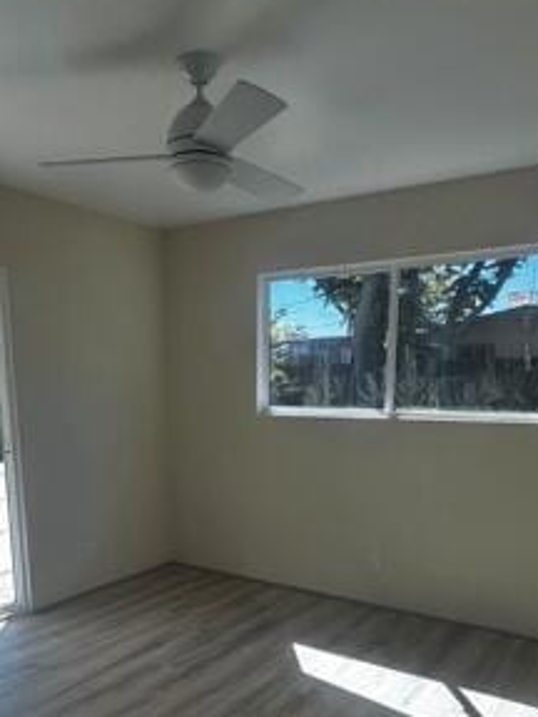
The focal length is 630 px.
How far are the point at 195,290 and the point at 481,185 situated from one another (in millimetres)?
2038

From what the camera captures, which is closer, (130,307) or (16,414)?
(16,414)

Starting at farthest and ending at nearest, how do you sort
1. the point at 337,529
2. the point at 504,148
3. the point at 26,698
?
the point at 337,529 > the point at 504,148 > the point at 26,698

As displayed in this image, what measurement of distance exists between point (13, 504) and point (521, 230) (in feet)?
11.0

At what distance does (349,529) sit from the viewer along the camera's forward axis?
415cm

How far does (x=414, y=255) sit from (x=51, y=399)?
7.95 ft

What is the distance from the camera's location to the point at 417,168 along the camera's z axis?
12.3ft

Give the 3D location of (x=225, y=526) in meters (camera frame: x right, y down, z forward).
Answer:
(-0.34, 1.33, 4.73)

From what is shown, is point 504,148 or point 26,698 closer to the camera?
point 26,698

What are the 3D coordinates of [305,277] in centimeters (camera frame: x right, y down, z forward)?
(23, -46, 452)

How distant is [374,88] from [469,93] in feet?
1.24

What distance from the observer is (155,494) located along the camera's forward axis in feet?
16.1

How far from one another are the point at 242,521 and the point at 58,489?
138 centimetres

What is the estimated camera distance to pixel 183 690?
278 cm

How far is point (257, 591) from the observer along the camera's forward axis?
4299 millimetres

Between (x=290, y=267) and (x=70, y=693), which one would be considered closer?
(x=70, y=693)

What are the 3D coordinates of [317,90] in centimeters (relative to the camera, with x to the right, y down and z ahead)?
(17, -96, 281)

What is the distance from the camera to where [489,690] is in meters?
2.83

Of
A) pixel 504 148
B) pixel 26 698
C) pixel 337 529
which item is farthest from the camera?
pixel 337 529

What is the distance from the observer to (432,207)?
4042mm

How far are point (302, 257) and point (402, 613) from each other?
2.41 m

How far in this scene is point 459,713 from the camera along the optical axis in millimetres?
2610

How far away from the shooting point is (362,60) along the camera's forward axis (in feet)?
8.49
